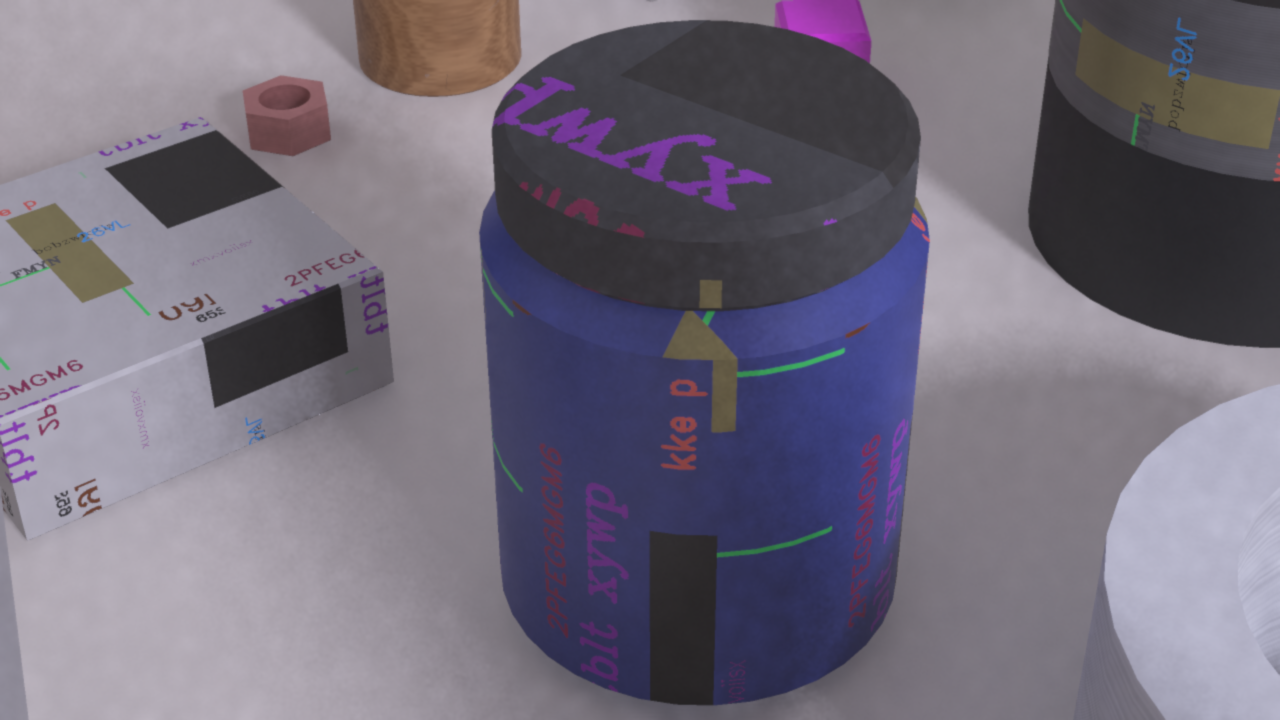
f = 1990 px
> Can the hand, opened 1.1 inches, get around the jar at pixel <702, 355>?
no
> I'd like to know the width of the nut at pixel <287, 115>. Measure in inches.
0.7 inches
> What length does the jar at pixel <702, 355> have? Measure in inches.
4.3 inches
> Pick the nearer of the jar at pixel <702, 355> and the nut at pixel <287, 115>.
the jar
